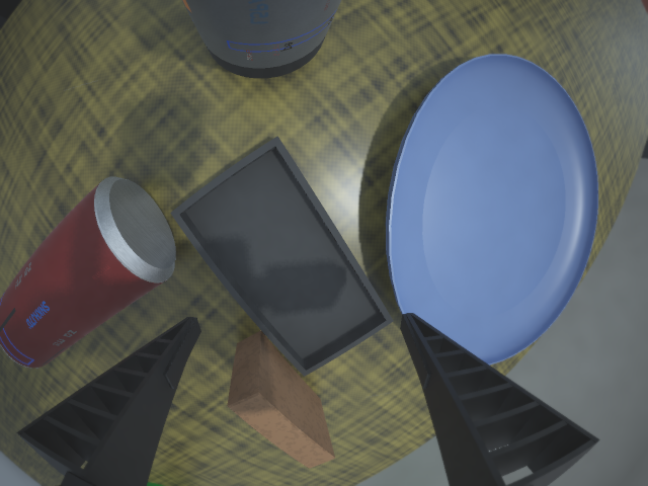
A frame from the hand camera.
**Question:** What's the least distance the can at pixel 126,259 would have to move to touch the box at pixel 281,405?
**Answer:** roughly 2.2 inches

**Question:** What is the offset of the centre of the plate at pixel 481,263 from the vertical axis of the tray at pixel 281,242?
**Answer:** roughly 6.0 inches

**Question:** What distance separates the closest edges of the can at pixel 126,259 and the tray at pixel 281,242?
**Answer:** roughly 0.3 inches

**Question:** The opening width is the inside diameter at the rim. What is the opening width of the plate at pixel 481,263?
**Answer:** roughly 8.2 inches

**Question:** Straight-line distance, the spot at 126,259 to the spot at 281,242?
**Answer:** roughly 3.0 inches

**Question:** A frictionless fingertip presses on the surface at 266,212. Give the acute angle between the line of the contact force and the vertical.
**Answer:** roughly 0 deg

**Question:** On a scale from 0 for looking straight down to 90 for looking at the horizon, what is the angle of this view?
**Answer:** roughly 17 deg

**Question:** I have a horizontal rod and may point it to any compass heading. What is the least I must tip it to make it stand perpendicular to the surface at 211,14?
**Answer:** roughly 0 deg

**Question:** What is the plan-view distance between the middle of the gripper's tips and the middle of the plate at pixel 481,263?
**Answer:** roughly 6.1 inches

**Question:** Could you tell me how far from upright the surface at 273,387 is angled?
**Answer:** roughly 0 deg

